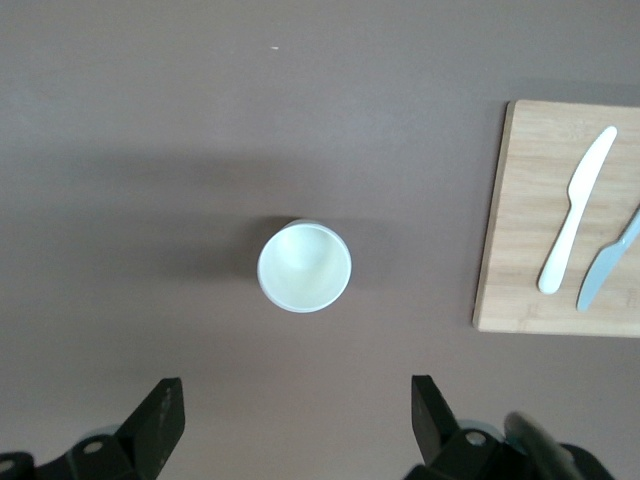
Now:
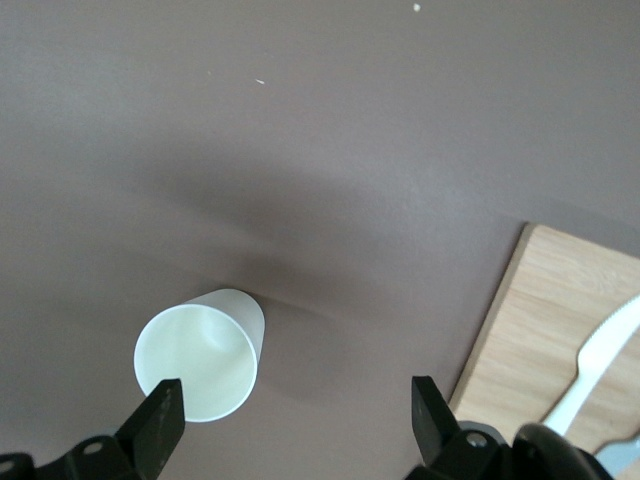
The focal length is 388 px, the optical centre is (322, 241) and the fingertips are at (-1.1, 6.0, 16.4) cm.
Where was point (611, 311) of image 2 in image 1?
[585, 150]
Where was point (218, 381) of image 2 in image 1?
[315, 284]
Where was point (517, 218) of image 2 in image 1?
[500, 100]
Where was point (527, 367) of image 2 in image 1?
[533, 211]
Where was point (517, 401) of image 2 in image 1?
[532, 238]
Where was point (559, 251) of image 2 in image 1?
[537, 116]
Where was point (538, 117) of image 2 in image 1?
[498, 15]
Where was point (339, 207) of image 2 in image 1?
[362, 131]
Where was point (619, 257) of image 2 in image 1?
[582, 107]
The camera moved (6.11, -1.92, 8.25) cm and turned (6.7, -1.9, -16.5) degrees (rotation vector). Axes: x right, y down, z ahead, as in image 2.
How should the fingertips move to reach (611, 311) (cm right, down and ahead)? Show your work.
In image 1: (585, 150)
Lens distortion: small
Corrected for the turn = (585, 150) rotated by (-6.7, 1.9, 16.5) degrees = (610, 275)
Shift in y = 275 - 311 = -36 px
Pixels from centre = 275 - 241 = 34 px
Depth = (focal length * move down - pixels from centre * move ahead) / shift = (388 * (-1.92) - 34 * 8.25) / (-36) = (-744.96 - 280.5) / (-36) = -1025.46 / (-36) = 28.5 cm
Right of the camera ≈ 21.6 cm
Down from the camera ≈ 5.2 cm
Offset = (right, down, depth) - fingertips = (21.6, 5.2, 28.5) - (-1.1, 6.0, 16.4) = (22.7, -0.8, 12.1) cm
Would closing now pinch that exact spot? no
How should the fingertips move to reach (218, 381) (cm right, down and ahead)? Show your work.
In image 1: (315, 284)
Lens distortion: small
Corrected for the turn = (315, 284) rotated by (-6.7, 1.9, 16.5) degrees = (309, 328)
Shift in x = 309 - 218 = 91 px
Pixels from centre = 309 - 322 = -13 px
Depth = (focal length * move right - pixels from centre * move ahead) / shift = (388 * 6.11 - (-13) * 8.25) / 91 = (2370.68 - (-107.25)) / 91 = 2477.93 / 91 = 27.2 cm
Right of the camera = (x - centre x) * depth / focal length = (218 - 322) * 27.2 / 388 = -7.3 cm
Down from the camera = (y - centre y) * depth / focal length = (381 - 241) * 27.2 / 388 = 9.8 cm
Offset = (right, down, depth) - fingertips = (-7.3, 9.8, 27.2) - (-1.1, 6.0, 16.4) = (-6.2, 3.8, 10.8) cm
Would closing now pinch that exact spot? no
